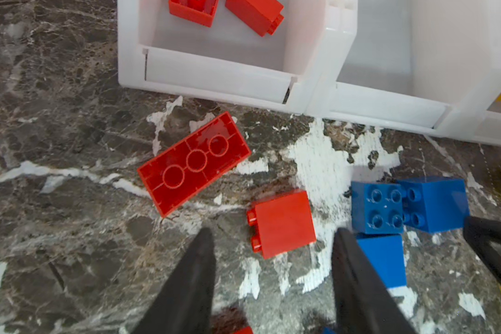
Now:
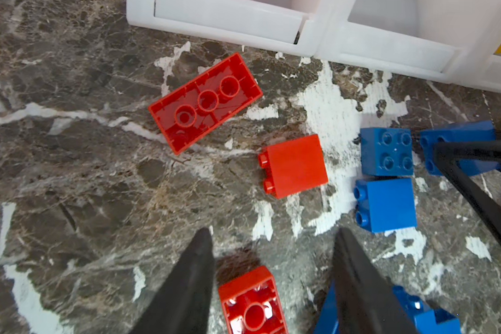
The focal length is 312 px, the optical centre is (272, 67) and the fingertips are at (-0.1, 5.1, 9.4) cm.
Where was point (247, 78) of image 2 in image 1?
[236, 136]
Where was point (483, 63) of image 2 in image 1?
[475, 119]
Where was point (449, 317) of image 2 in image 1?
out of view
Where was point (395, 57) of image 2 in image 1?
[386, 114]
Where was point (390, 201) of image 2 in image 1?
[380, 259]
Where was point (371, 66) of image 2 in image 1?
[361, 122]
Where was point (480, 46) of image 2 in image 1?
[472, 104]
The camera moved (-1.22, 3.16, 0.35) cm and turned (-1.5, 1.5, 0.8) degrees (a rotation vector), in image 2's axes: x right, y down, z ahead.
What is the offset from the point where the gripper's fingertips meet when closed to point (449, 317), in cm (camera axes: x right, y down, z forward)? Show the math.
In image 1: out of view, so can't triangulate
Estimated depth ≈ 22.2 cm
Right of the camera ≈ 12.7 cm
Down from the camera ≈ 16.6 cm
Offset = (right, down, depth) - fingertips = (12.7, 16.6, 22.2) - (-0.1, 5.1, 9.4) = (12.8, 11.5, 12.8) cm
Between the fingers? no
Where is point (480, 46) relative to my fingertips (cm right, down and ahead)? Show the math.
In image 1: (472, 104)
Lens distortion: small, but non-square pixels can throw off triangulation
Estimated depth ≈ 22.4 cm
Right of the camera = (x - centre x) × depth / focal length = (480 - 272) × 22.4 / 312 = 14.9 cm
Down from the camera = (y - centre y) × depth / focal length = (46 - 67) × 22.4 / 312 = -1.5 cm
Offset = (right, down, depth) - fingertips = (14.9, -1.5, 22.4) - (-0.1, 5.1, 9.4) = (15.0, -6.6, 13.0) cm
Between the fingers? no
